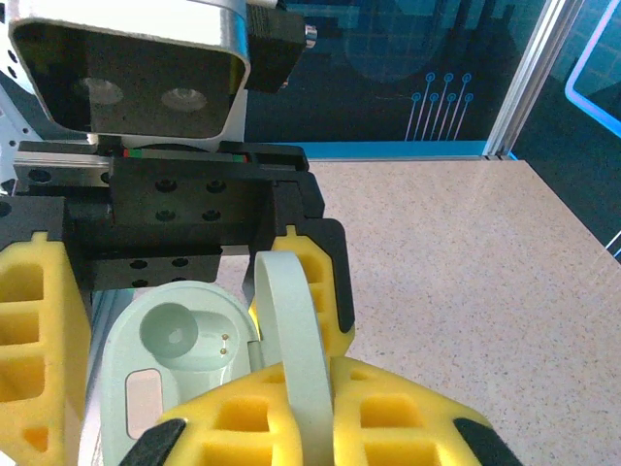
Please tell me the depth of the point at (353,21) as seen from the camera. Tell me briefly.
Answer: 0.639 m.
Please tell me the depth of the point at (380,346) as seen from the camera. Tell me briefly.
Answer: 0.447 m.
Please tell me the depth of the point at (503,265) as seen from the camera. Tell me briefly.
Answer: 0.554 m.
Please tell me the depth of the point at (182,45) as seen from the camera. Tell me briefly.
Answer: 0.069 m.
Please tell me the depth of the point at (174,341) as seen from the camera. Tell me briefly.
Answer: 0.104 m.
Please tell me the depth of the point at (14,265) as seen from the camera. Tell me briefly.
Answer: 0.097 m.
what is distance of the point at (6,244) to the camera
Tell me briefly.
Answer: 0.098 m from the camera.
